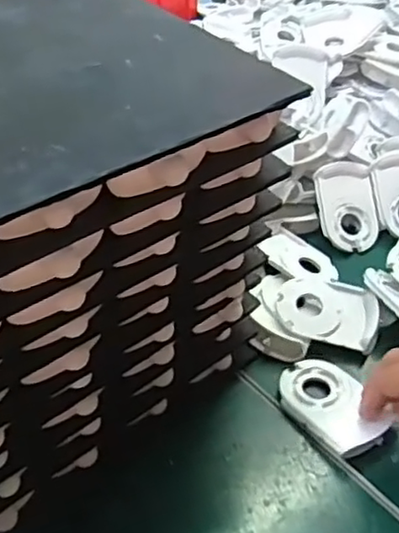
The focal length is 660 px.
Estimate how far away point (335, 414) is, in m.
0.471
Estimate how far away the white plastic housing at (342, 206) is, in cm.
62.7
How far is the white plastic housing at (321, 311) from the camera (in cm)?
54.3
